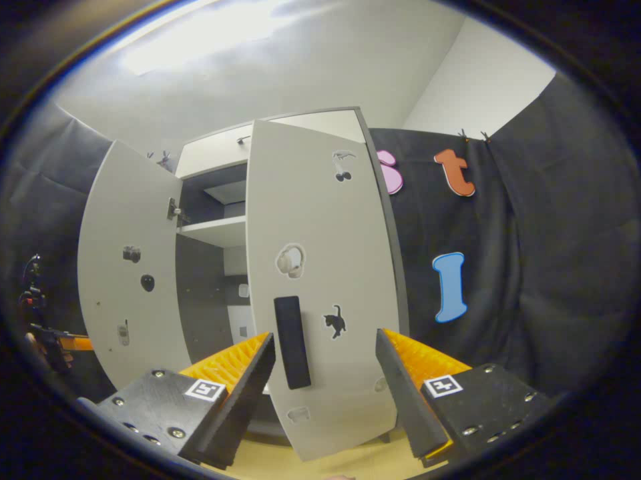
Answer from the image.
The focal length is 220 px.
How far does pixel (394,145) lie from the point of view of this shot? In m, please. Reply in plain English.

About 0.895 metres from the camera.

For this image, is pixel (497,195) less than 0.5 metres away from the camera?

No.

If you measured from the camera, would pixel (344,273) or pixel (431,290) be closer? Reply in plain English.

Pixel (344,273) is closer.

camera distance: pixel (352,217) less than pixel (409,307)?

Yes.

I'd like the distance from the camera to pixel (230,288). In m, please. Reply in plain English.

I'd estimate 0.690 metres.

